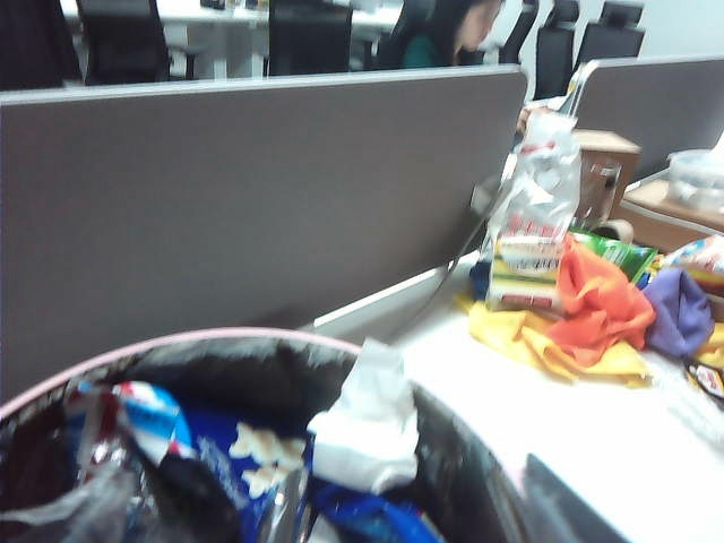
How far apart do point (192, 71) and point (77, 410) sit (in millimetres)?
3083

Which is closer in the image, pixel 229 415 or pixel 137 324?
pixel 229 415

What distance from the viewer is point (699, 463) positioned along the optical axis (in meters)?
0.600

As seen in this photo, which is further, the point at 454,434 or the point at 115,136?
the point at 115,136

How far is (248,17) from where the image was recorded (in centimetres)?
313.1

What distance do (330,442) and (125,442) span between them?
86 mm

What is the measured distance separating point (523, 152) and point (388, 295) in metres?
0.316

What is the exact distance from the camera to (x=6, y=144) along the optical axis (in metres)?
0.358

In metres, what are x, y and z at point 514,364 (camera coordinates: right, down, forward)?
(0.197, 0.127, 0.711)

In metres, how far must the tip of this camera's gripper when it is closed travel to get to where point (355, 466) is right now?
0.145

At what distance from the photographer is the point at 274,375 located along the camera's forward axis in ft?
0.936

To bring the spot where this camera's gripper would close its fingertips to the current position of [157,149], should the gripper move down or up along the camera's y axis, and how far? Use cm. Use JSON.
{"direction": "up", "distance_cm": 14.1}

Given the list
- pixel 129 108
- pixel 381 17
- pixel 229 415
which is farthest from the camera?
pixel 381 17

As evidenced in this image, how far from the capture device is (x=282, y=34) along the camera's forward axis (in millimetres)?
2692

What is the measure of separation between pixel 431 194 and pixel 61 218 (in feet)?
1.577

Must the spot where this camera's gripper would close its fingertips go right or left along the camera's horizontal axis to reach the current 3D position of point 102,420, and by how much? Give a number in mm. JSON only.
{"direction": "left", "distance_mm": 110}

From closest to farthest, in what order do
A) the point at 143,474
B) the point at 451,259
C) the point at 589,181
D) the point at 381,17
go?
1. the point at 143,474
2. the point at 589,181
3. the point at 451,259
4. the point at 381,17

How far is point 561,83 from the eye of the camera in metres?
3.090

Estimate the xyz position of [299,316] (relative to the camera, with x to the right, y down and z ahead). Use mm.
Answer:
(-96, 57, 676)

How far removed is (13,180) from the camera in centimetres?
37.2

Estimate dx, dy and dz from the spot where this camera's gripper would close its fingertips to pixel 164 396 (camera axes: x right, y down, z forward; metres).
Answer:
(-0.081, 0.016, 0.131)

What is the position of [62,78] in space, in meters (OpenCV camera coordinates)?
(-1.357, -0.854, 2.265)

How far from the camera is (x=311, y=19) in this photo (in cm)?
267.8

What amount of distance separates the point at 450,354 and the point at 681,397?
299 mm

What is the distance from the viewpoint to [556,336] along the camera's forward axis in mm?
727

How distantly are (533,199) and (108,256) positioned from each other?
1.916ft

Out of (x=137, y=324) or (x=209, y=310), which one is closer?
(x=137, y=324)
